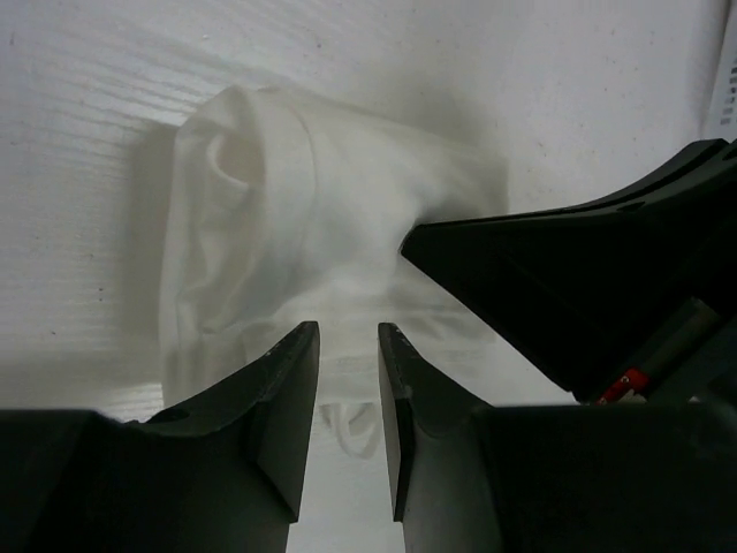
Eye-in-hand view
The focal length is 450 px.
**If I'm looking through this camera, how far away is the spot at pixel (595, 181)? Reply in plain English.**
Roughly 34.6 cm.

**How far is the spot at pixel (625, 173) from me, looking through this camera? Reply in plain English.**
The depth is 38.1 cm.

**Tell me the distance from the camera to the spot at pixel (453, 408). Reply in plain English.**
Around 7.7 cm.

